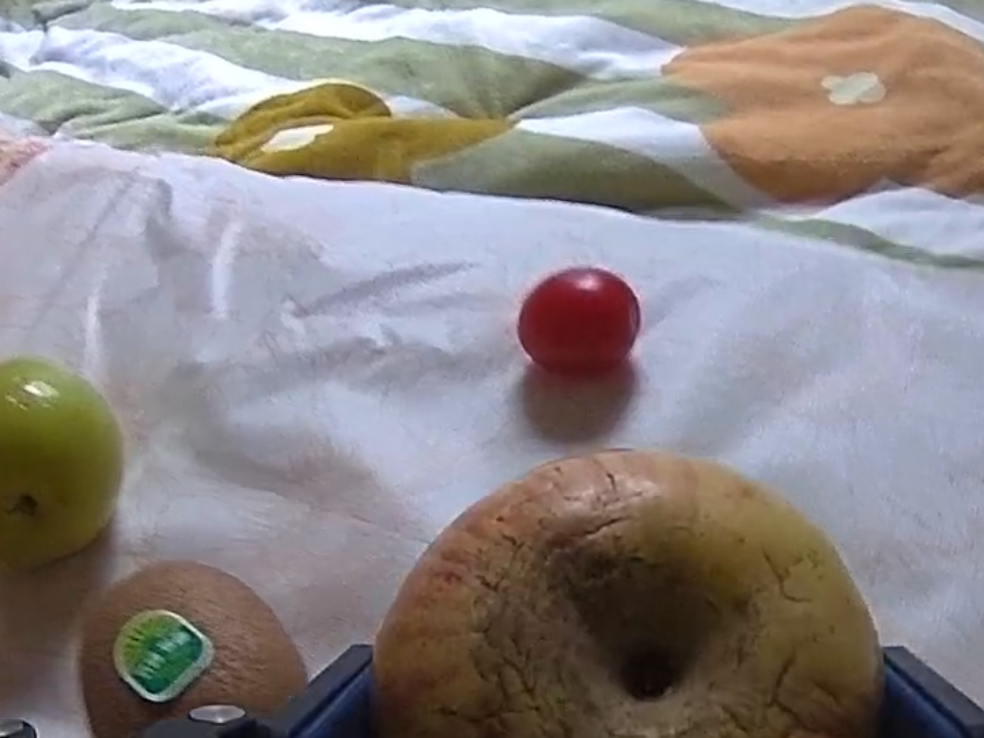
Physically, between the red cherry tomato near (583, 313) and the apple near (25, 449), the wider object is the apple.
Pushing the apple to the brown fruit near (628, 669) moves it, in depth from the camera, closer
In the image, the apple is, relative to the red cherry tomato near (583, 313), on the left.
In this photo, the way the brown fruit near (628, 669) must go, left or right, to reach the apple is left.
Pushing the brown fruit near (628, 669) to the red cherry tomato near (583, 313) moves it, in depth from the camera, farther
